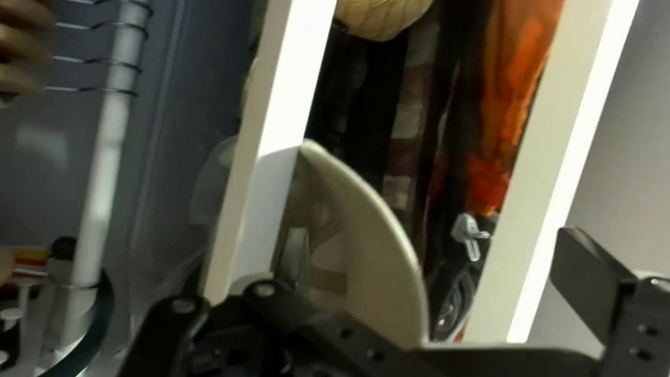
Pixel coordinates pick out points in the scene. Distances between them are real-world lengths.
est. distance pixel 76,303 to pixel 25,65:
8.8 inches
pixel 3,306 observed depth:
17.7 inches
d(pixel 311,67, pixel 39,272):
16.8 inches
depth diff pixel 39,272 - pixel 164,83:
-8.3 inches
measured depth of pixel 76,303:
17.7 inches
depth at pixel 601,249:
5.3 inches
